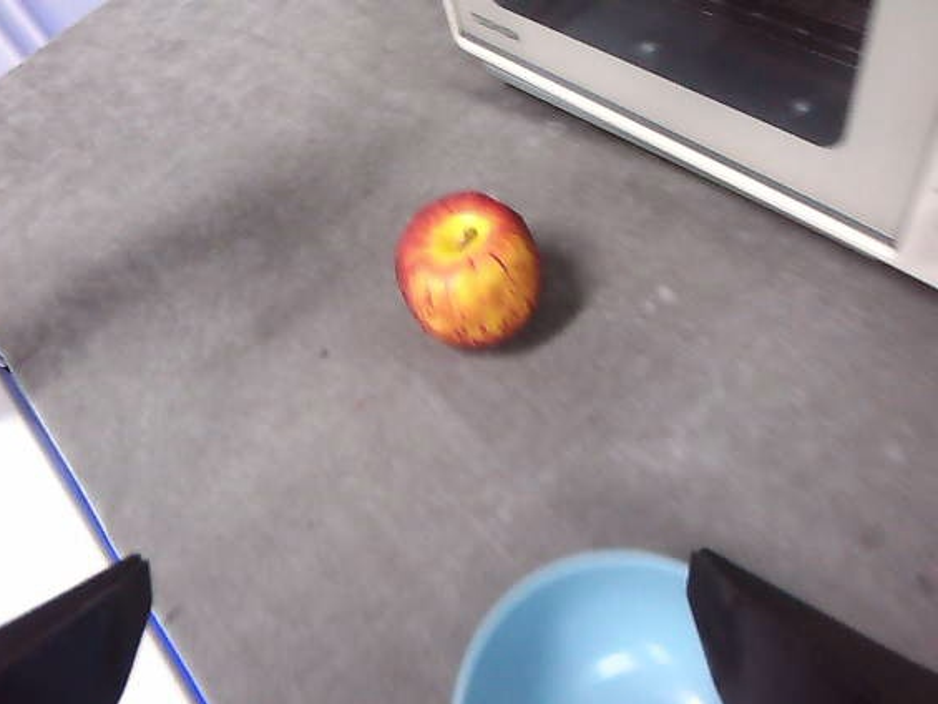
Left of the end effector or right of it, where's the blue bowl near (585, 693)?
Right.
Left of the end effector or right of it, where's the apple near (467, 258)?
Right.
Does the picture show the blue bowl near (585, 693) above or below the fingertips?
Below.
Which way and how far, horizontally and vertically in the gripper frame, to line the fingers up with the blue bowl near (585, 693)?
Right: 6.5 centimetres, down: 14.5 centimetres.
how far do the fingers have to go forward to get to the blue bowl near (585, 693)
About 13.1 centimetres.
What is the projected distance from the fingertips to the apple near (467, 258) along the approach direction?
About 25.3 centimetres.
